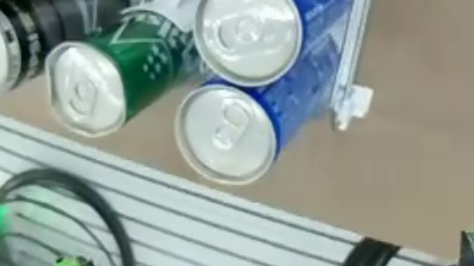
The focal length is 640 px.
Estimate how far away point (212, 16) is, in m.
0.28
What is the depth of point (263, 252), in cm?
67.2
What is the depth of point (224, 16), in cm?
28.1
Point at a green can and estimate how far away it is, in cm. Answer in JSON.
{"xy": [106, 76], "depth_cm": 30.7}
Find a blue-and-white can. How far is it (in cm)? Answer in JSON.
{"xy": [266, 13], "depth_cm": 27.6}
